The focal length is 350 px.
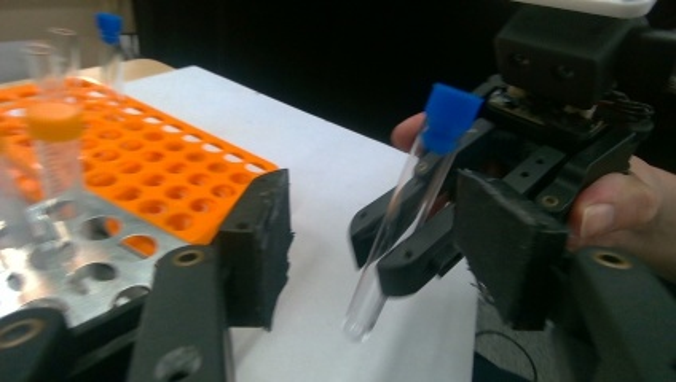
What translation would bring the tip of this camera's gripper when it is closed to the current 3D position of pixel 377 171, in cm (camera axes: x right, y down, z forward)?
(4.0, -2.7, 32.7)

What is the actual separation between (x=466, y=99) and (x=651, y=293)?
0.209 ft

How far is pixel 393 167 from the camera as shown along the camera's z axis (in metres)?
0.46

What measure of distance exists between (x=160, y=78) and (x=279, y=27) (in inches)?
30.13

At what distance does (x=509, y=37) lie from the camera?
0.15 metres

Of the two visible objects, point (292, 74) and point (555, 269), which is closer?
point (555, 269)

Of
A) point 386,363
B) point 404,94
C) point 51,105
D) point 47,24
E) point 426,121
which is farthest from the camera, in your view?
point 47,24

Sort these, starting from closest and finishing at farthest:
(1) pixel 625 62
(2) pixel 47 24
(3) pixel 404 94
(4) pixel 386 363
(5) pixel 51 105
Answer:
(1) pixel 625 62
(5) pixel 51 105
(4) pixel 386 363
(3) pixel 404 94
(2) pixel 47 24

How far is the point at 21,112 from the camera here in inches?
10.98

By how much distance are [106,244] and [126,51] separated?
1806mm

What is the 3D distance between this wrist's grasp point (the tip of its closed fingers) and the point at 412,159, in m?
0.02

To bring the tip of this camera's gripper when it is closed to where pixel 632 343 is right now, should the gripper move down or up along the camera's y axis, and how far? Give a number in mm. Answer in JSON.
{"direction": "down", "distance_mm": 20}

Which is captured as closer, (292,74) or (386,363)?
(386,363)

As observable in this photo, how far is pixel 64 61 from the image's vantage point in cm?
24.9

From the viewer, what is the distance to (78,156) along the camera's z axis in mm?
167

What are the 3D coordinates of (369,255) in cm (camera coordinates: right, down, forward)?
(1.3, 2.7, 14.4)

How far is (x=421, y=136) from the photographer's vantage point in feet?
0.37

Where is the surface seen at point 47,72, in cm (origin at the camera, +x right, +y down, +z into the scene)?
(-19.8, -8.1, 23.3)

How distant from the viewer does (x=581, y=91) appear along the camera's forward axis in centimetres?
14.5

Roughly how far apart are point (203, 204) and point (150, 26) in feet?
4.29

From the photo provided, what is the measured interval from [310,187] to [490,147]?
23.1 centimetres

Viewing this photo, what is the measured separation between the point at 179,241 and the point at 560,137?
0.19 meters

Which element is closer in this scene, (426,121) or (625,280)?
(625,280)

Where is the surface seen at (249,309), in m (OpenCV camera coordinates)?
(-0.020, 0.027, 0.079)

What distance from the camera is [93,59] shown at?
154.3 centimetres

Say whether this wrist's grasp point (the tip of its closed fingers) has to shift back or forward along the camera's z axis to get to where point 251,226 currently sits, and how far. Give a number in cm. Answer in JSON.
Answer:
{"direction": "back", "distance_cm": 3.7}

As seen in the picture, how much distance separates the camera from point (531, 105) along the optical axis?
0.17m
